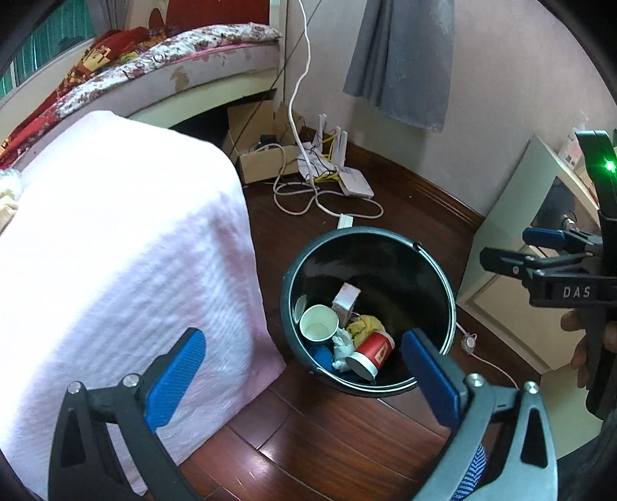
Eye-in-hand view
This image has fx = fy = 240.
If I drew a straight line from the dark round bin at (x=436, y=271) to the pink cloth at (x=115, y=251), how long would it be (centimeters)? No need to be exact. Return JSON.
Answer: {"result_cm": 36}
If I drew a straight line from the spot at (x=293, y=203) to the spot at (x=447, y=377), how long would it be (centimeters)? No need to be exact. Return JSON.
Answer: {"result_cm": 70}
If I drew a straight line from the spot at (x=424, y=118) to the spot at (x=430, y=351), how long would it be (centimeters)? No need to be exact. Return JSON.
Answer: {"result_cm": 59}
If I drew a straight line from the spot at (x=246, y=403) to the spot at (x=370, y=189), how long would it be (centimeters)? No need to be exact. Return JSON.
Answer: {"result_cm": 72}
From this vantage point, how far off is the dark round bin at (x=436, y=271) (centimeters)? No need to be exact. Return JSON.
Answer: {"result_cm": 31}
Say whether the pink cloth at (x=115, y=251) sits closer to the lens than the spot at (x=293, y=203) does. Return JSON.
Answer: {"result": true}
